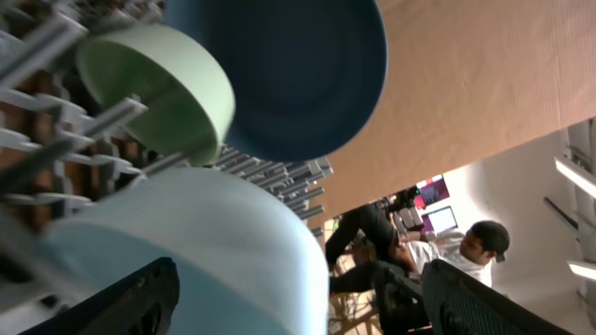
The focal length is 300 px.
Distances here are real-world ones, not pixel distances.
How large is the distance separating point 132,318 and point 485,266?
2.117 metres

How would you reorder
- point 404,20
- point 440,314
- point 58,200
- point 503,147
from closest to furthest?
point 440,314, point 58,200, point 404,20, point 503,147

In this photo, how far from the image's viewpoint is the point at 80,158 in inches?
8.55

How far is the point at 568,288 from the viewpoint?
406.9 cm

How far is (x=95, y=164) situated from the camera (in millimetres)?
230

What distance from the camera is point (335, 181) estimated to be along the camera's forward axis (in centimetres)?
76.5

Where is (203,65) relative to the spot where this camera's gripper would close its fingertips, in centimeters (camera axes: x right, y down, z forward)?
(-6.8, -10.7, 12.0)

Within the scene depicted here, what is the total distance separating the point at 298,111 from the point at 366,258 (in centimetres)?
201.0

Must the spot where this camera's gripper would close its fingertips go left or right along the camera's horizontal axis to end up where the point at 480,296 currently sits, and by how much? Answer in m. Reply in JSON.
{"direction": "right", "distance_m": 0.043}

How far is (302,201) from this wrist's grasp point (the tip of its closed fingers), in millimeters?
495

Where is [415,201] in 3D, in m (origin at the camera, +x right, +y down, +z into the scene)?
(0.880, 0.256, 2.307)

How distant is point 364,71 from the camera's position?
252mm

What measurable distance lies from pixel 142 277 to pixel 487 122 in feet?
2.465

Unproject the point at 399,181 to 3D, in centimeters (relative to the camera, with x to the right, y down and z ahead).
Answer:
(24.7, 3.5, 75.8)

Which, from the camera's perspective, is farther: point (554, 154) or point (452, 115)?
point (554, 154)

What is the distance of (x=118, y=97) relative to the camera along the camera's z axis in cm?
23.7

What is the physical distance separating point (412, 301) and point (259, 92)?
0.820 feet

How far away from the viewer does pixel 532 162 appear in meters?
3.445

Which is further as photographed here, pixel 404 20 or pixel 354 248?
pixel 354 248

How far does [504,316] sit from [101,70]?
264 millimetres

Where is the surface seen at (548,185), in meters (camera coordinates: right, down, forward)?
(2.928, 0.209, 3.539)

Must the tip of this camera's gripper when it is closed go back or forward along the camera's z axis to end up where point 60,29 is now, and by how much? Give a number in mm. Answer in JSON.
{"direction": "forward", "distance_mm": 74}

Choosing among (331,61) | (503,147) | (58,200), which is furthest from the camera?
(503,147)

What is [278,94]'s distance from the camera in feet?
1.046

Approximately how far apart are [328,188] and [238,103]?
48.3 centimetres

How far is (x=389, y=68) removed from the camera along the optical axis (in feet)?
2.012

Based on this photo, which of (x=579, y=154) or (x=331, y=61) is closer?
(x=331, y=61)
